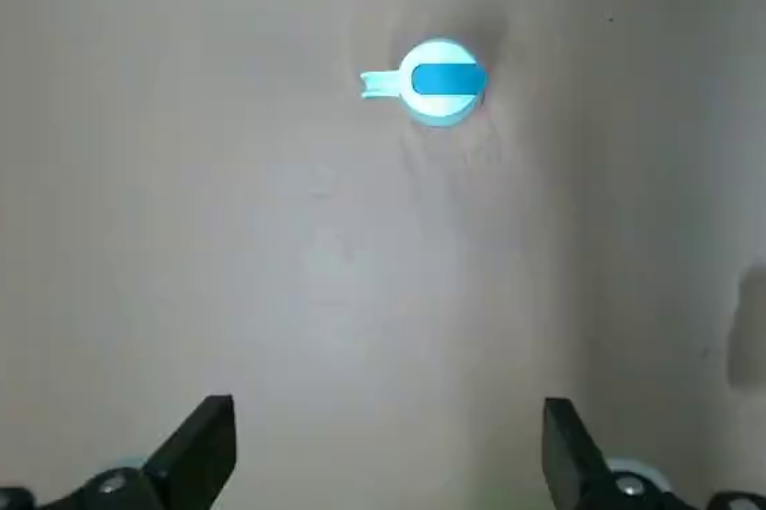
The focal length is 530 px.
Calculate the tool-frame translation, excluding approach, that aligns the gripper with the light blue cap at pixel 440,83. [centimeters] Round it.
Right 2 centimeters; up 13 centimeters.
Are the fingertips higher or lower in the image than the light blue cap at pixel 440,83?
Lower.
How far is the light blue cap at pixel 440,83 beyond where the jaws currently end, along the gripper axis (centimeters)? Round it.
Roughly 25 centimeters.
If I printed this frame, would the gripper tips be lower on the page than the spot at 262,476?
No.
